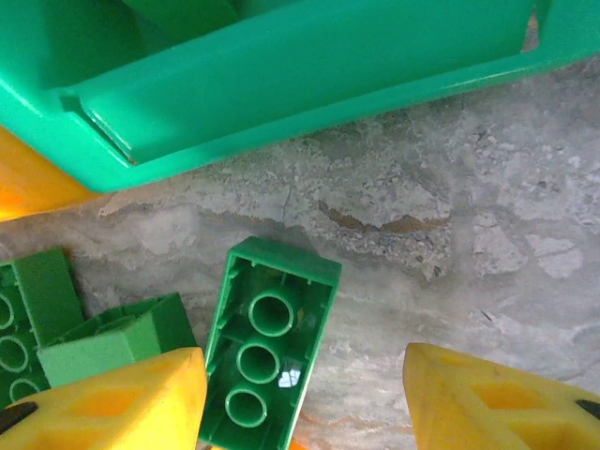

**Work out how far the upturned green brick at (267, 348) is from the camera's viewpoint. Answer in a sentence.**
Looking through the camera, the upturned green brick at (267, 348) is about 105 millimetres away.

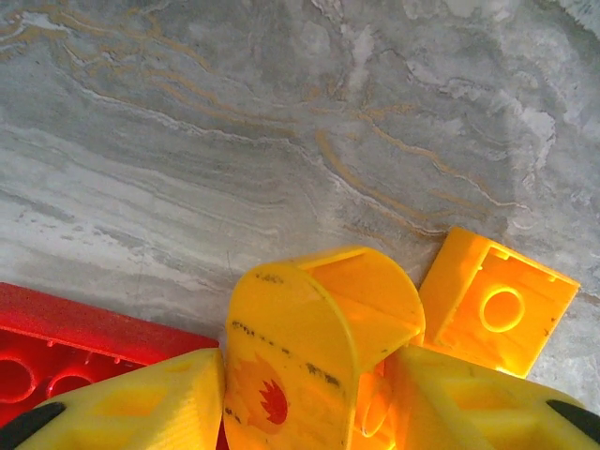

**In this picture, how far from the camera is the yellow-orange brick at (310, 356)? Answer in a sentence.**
The distance from the camera to the yellow-orange brick at (310, 356) comes out to 75 millimetres.

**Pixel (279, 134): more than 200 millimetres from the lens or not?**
no

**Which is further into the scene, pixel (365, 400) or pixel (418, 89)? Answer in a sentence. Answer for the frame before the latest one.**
Ranking pixel (365, 400) and pixel (418, 89) by depth, the farther comes out as pixel (365, 400).

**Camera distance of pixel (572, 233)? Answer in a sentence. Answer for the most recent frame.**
The depth of pixel (572, 233) is 122 millimetres.

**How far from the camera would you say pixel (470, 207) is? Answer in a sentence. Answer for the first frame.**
Along the camera's viewing axis, pixel (470, 207) is 110 millimetres out.

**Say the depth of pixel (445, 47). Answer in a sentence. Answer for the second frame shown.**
The distance from the camera to pixel (445, 47) is 105 millimetres.

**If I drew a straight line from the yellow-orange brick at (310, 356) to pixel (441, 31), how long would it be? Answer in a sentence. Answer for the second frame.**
Between the yellow-orange brick at (310, 356) and pixel (441, 31), the distance is 96 millimetres.

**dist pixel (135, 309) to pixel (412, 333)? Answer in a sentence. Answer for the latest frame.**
The distance of pixel (135, 309) from pixel (412, 333) is about 81 millimetres.

